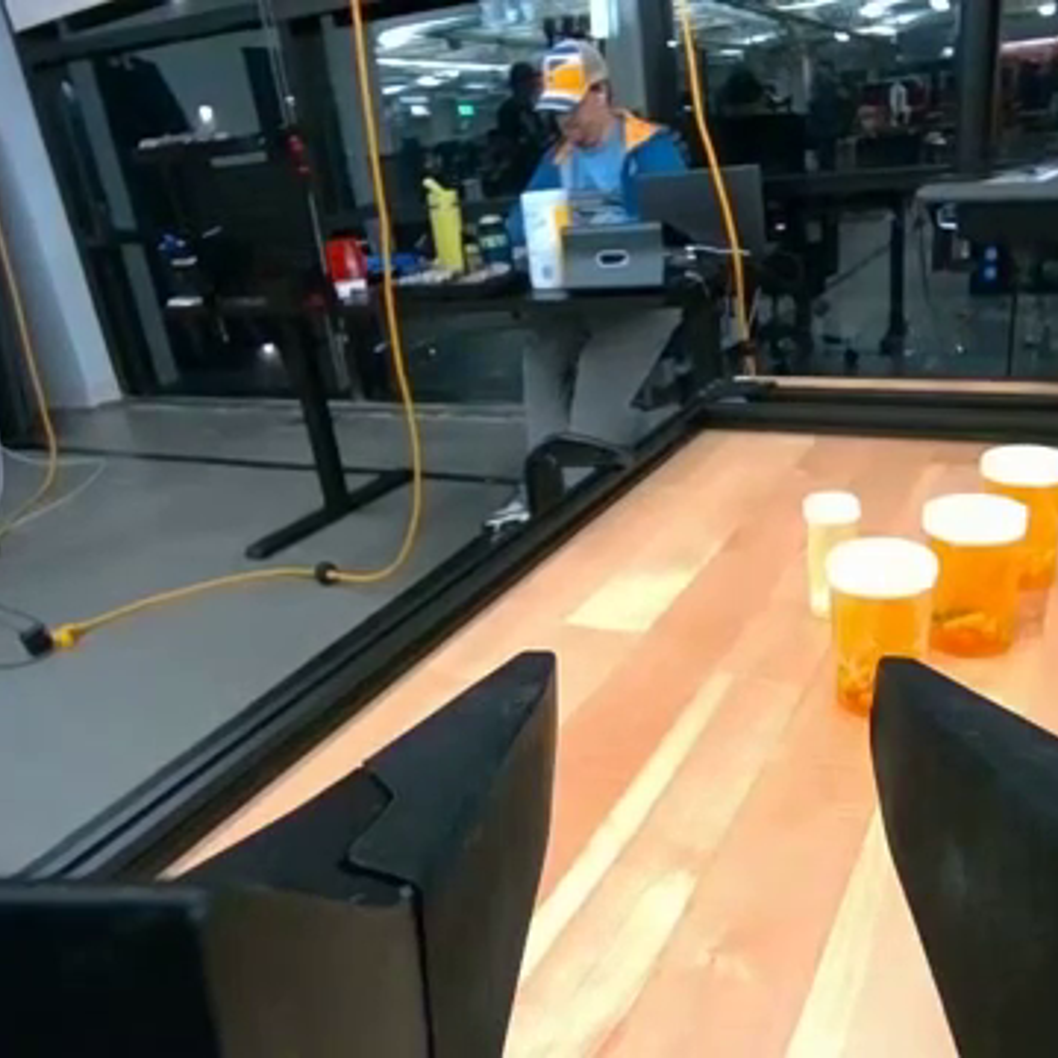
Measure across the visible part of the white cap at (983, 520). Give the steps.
Real span ≈ 4.5 cm
Edges: (924, 520), (1027, 520)
Apparent span = 1027 − 924 = 103 px
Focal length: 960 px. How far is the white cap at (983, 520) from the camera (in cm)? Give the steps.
Distance = focal length × real span ÷ apparent span = 960 × 4.5 ÷ 103 = 41.9 cm
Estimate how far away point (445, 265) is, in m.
2.40
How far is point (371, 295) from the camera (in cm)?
236.5
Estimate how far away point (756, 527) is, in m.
0.61
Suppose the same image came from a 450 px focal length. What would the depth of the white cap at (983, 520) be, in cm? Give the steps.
Distance = focal length × real span ÷ apparent span = 450 × 4.5 ÷ 103 = 19.7 cm
